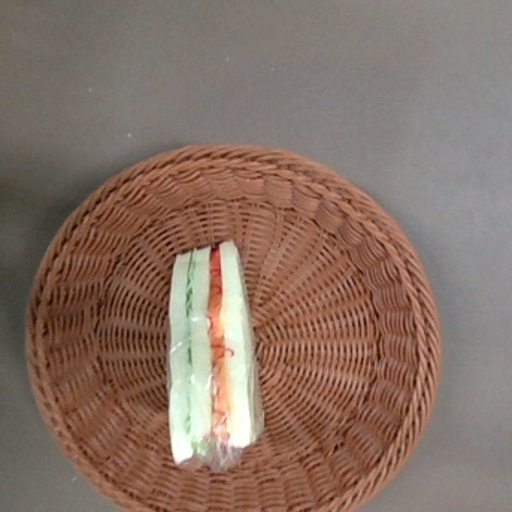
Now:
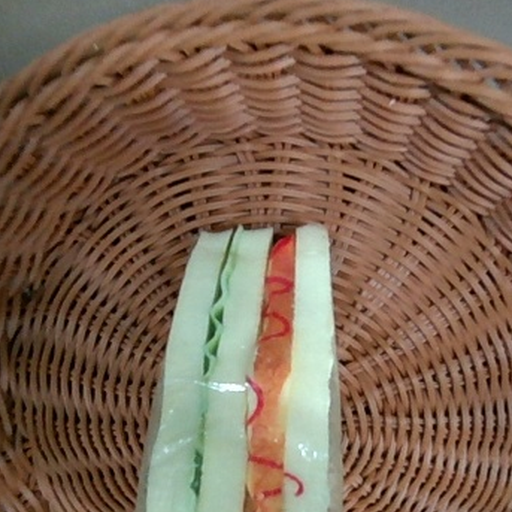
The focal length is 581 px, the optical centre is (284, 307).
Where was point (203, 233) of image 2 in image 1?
[178, 255]
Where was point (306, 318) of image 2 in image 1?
[228, 283]
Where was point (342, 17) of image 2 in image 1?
[216, 152]
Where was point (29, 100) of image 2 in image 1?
[89, 212]
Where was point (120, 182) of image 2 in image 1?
[134, 237]
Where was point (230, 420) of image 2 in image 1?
[201, 333]
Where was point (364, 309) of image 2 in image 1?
[264, 276]
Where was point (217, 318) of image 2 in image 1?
[189, 292]
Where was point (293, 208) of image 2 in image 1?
[220, 234]
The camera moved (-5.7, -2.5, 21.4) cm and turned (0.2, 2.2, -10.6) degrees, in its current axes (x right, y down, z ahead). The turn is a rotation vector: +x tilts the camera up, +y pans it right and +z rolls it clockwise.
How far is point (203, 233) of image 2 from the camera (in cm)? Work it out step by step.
Same point in image 1: (178, 255)
Lens distortion: small
Without the rotation = (178, 255) rotated by (-0.2, -2.2, 10.6) degrees = (166, 236)
Disparity in x = 166 − 203 = -37 px
Pixels from centre = 166 − 284 = -118 px
Depth = (focal length × move right − pixels from centre × move ahead) / disparity = (581 × (-5.7) − (-118) × 21.4) / (-37) = (-3311.7 − (-2525.2)) / (-37) = -786.5 / (-37) = 21.3 cm
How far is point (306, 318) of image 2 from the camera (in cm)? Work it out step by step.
Same point in image 1: (228, 283)
Lens distortion: small
Without the rotation = (228, 283) rotated by (-0.2, -2.2, 10.6) degrees = (211, 273)
Disparity in x = 211 − 306 = -95 px
Pixels from centre = 211 − 284 = -73 px
Depth = (focal length × move right − pixels from centre × move ahead) / disparity = (581 × (-5.7) − (-73) × 21.4) / (-95) = (-3311.7 − (-1562.2)) / (-95) = -1749.5 / (-95) = 18.4 cm
